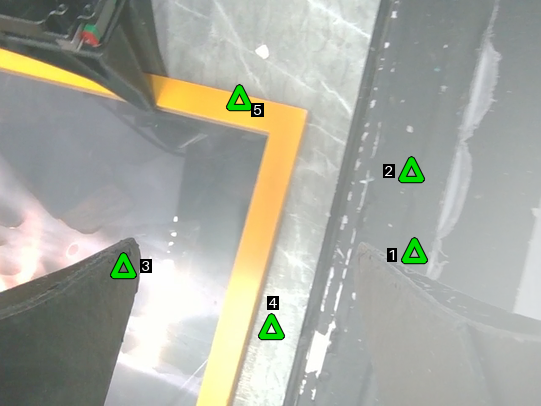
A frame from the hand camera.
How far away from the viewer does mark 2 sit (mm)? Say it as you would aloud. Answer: Two hundred forty-four millimetres
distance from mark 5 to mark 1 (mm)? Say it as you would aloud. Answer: One hundred fifty-nine millimetres
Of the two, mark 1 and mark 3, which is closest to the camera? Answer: Mark 3
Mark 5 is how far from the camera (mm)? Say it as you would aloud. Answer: Two hundred fifty-nine millimetres
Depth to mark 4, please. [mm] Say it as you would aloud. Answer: Two hundred fifty-nine millimetres
